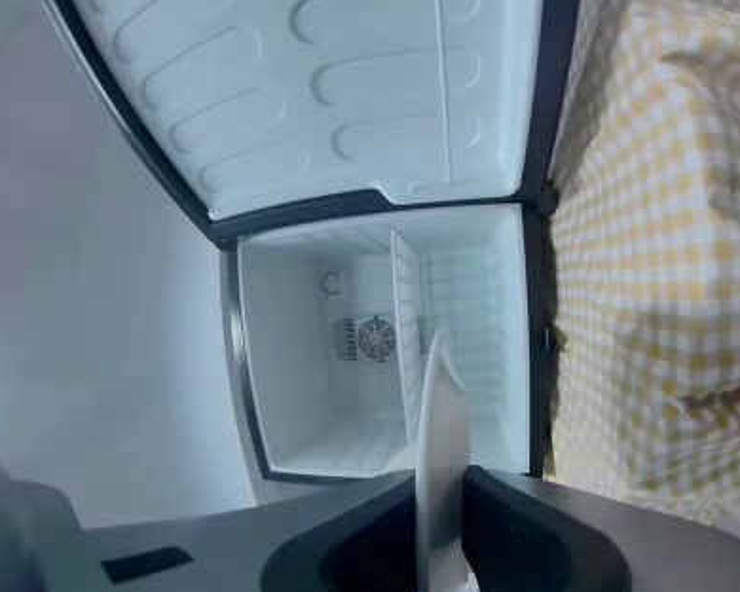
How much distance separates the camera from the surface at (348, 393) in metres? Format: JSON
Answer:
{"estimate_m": 0.619}
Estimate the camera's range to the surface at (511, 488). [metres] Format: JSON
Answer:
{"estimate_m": 0.071}
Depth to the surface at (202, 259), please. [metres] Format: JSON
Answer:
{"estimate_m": 1.706}
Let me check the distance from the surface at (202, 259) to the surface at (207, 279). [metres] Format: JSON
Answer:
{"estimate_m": 0.140}
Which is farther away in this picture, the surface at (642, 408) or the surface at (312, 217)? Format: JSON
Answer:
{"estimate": "surface at (312, 217)"}
